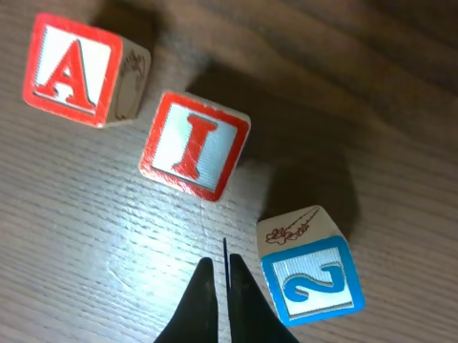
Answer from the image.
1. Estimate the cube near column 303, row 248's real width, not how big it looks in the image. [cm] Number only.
2.8
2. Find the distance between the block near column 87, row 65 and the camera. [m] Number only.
0.098
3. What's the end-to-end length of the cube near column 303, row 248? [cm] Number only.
4.0
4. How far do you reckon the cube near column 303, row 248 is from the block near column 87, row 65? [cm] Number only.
9.2
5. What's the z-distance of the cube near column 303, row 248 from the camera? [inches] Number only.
4.0
